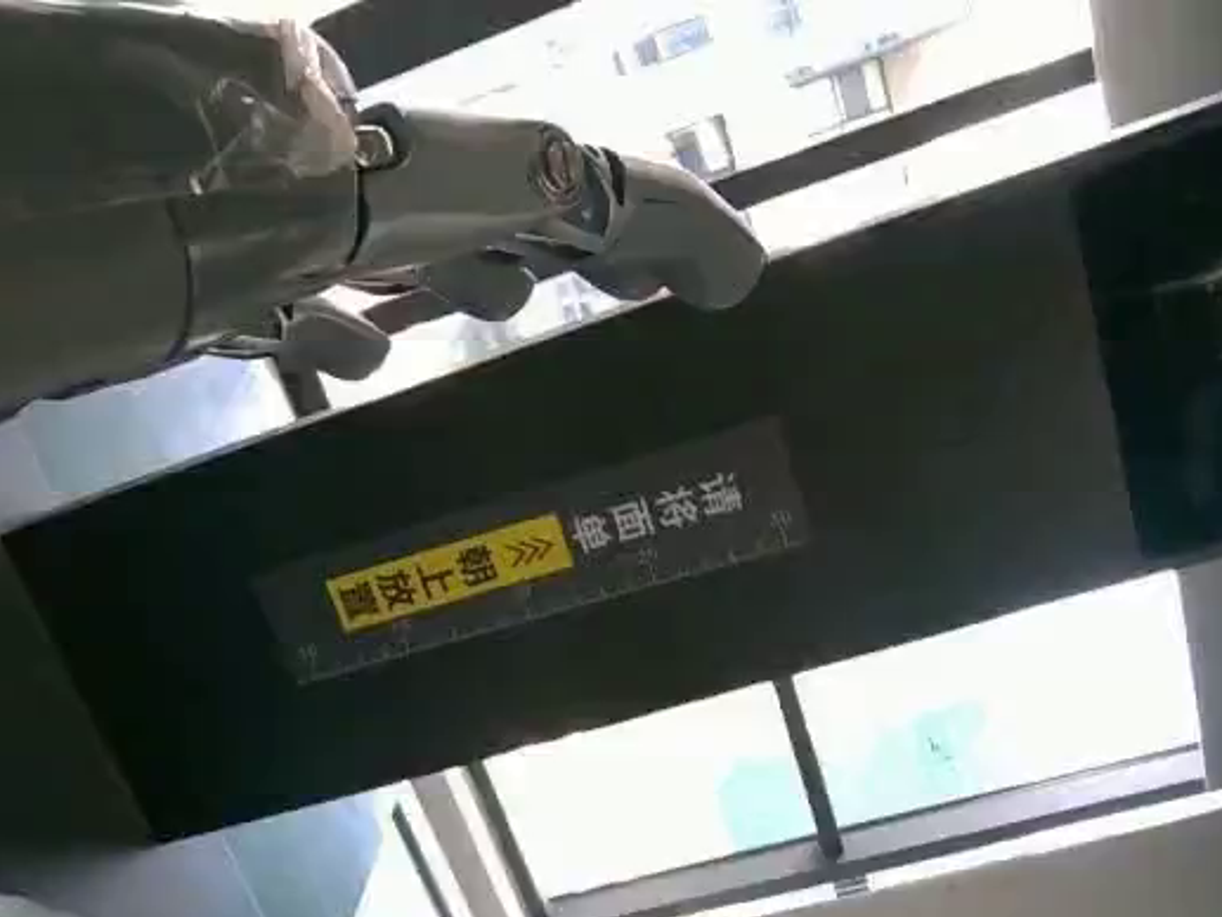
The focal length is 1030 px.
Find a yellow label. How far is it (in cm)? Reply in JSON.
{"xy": [516, 554], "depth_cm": 35.7}
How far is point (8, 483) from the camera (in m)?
0.386
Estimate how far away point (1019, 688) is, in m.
2.260
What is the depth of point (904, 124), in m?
1.981
